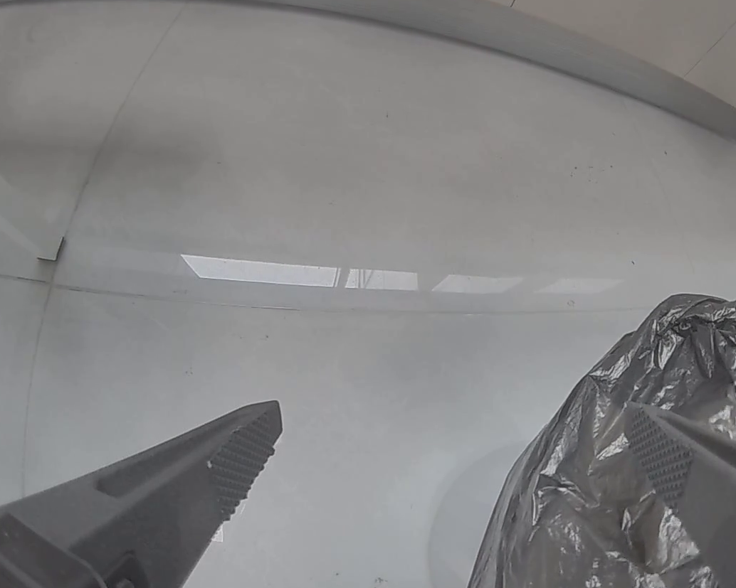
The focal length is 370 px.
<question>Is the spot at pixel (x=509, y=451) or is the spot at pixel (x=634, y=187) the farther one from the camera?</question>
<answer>The spot at pixel (x=634, y=187), I'd say.</answer>
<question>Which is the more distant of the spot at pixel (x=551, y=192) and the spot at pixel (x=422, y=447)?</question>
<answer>The spot at pixel (x=551, y=192) sits farther back.</answer>
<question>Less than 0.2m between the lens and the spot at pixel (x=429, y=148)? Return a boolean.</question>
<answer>False</answer>
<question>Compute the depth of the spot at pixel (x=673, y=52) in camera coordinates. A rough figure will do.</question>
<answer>Roughly 0.39m from the viewpoint.</answer>
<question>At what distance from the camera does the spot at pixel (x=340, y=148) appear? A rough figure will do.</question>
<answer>Its depth is about 0.40m.</answer>
